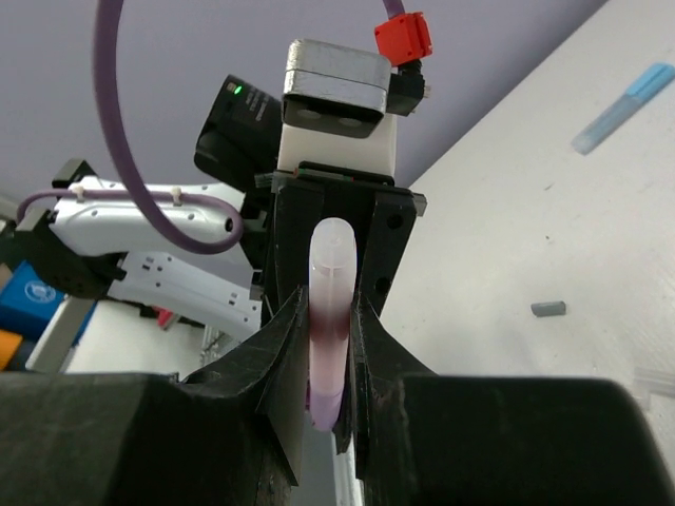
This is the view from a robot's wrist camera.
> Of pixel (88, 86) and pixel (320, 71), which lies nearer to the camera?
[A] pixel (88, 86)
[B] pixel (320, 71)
B
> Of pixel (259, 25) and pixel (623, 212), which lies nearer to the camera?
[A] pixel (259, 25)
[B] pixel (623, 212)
B
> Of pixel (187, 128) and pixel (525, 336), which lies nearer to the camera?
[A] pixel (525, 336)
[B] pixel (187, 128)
A
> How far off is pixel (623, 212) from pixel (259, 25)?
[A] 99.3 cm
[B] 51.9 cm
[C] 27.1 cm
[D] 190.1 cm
B
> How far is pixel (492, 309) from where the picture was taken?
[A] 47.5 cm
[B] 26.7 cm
A
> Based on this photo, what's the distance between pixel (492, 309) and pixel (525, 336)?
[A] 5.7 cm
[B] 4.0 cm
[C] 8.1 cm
A
